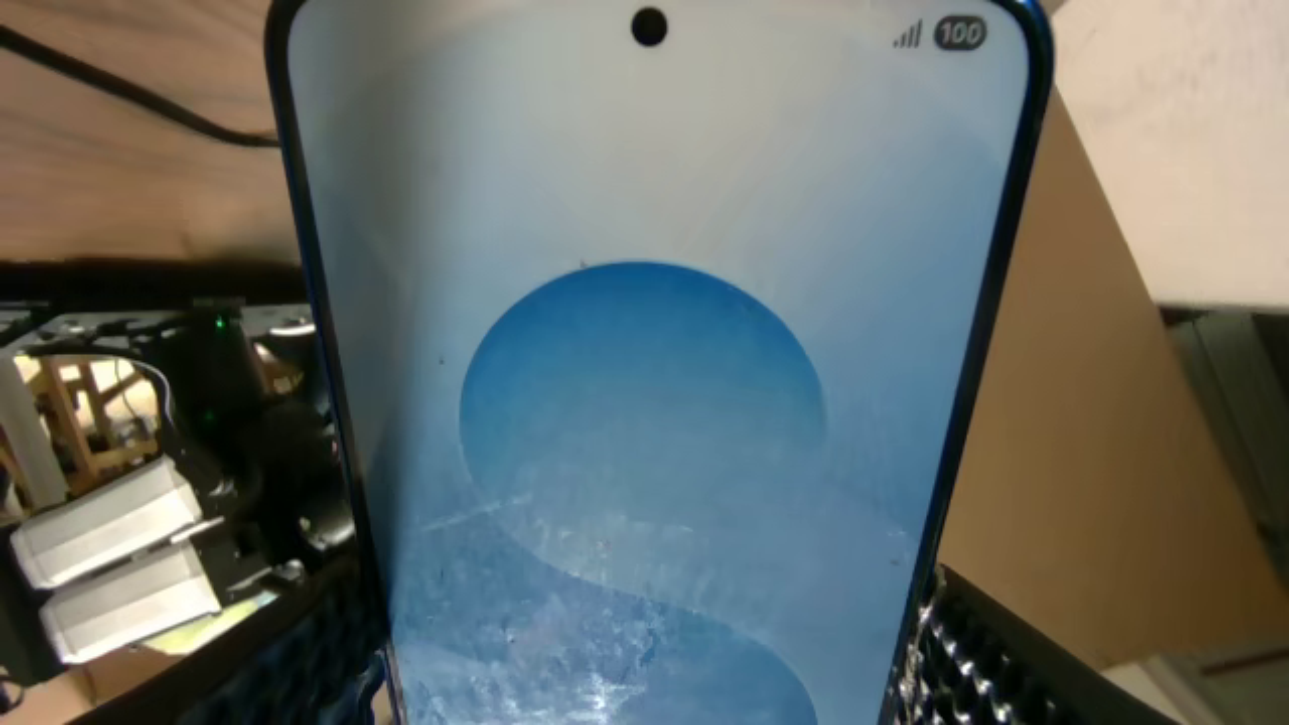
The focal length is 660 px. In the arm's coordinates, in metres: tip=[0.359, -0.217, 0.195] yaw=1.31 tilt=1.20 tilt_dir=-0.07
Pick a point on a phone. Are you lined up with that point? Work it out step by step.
Phone: pixel (655, 202)
Spot straight below the gripper: (642, 594)
Gap right in the picture ≈ 0.024 m
Gap up in the picture ≈ 0.023 m
Picture right, in the arm's axes = (cos(yaw), sin(yaw)) = (cos(1.31), sin(1.31)) = (0.258, 0.966)
Picture up, in the arm's axes = (-sin(yaw), cos(yaw)) = (-0.966, 0.258)
Move = gap right * picture right + gap up * picture up = 0.024 * (0.258, 0.966) + 0.023 * (-0.966, 0.258) = (-0.016, 0.029) m
Target = tip + move = (0.359, -0.217) + (-0.016, 0.029) = (0.343, -0.188) m
Length of the move = sqrt((-0.016)^2 + 0.029^2) = 0.033 m
Lined up (within 0.02 m)? 0.033 >= 0.02, so no
